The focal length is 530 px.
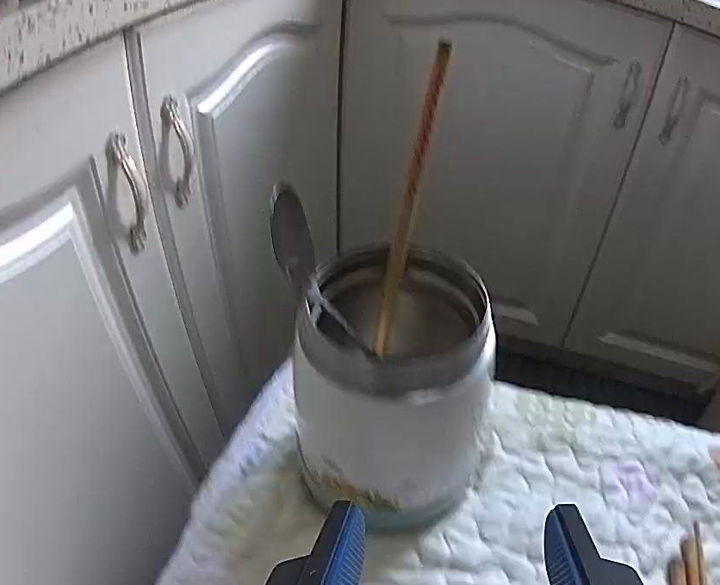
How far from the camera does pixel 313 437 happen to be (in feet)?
0.806

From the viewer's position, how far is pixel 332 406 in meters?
0.220

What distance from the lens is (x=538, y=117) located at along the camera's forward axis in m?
0.723

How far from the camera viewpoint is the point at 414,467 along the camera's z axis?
0.770ft

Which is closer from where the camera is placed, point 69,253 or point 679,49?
point 69,253

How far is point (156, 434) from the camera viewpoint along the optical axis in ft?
1.688

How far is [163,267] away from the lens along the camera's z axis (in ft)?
1.582

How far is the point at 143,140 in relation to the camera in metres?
0.409

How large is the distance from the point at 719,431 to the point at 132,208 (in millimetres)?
919

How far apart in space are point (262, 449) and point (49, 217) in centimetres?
22.3

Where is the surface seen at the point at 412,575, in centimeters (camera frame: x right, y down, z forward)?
(2.4, 14.8, 24.9)

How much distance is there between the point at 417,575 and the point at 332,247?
0.776 metres

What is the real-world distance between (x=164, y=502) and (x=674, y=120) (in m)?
0.831

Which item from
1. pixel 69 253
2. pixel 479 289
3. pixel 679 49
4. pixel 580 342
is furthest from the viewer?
pixel 580 342

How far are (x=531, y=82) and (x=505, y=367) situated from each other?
0.566 meters

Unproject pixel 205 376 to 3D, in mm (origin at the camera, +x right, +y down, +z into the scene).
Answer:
(-185, 93, 607)

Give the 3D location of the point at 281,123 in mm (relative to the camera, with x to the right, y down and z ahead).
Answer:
(-105, -218, 655)

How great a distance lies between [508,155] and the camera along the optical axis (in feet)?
2.563

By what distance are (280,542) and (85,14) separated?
346mm

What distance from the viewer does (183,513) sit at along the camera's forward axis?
591 millimetres

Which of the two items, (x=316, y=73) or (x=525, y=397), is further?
(x=316, y=73)

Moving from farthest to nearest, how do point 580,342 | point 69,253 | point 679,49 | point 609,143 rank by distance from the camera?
point 580,342
point 609,143
point 679,49
point 69,253
